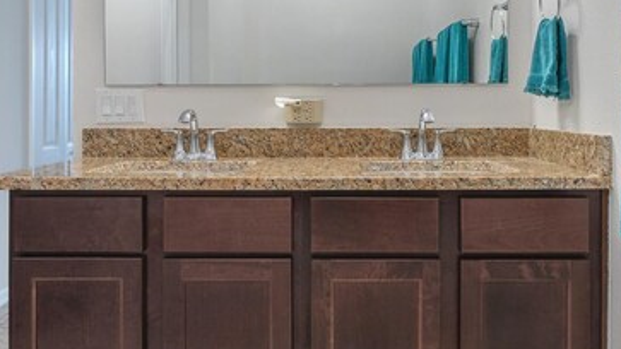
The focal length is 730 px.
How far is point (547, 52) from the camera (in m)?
2.008
